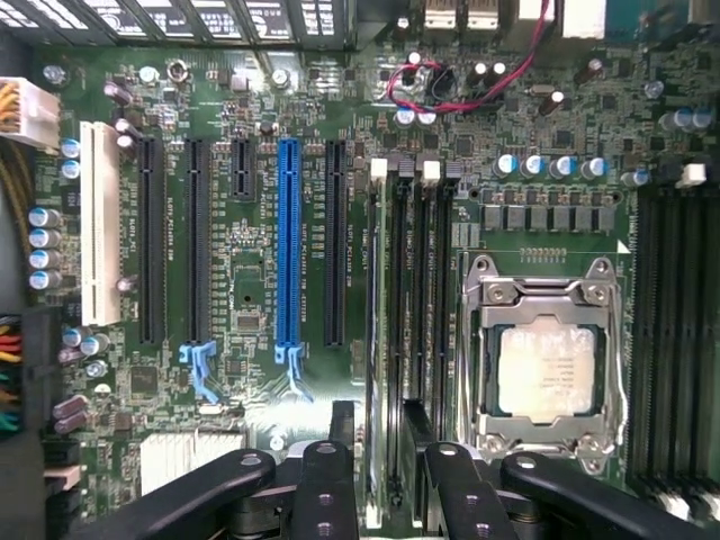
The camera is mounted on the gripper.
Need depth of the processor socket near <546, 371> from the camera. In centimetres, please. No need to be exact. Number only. 20
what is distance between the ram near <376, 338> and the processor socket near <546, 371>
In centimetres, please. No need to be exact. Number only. 8
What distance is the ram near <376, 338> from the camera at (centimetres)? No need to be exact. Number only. 20
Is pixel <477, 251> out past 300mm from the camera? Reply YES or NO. NO
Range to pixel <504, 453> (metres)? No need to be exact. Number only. 0.20
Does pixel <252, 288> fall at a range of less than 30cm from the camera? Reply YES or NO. YES
